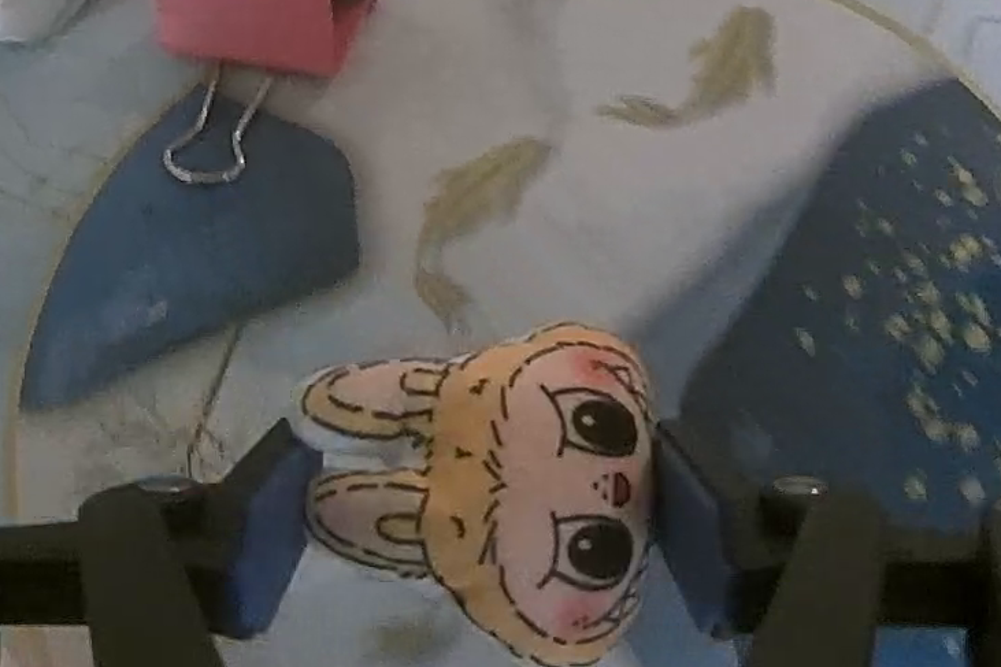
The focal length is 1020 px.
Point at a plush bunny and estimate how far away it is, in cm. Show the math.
Position in the image: (521, 507)
Edge pixels: (466, 356), (504, 646)
Apparent size = sqrt((504 - 466)**2 + (646 - 356)**2) = 292 px
Actual size ~ 3.9 cm
Distance = focal length * actual size / apparent size = 1020 * 3.9 / 292 = 13.6 cm
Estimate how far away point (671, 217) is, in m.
0.226
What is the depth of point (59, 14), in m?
0.268
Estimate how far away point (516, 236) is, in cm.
22.7
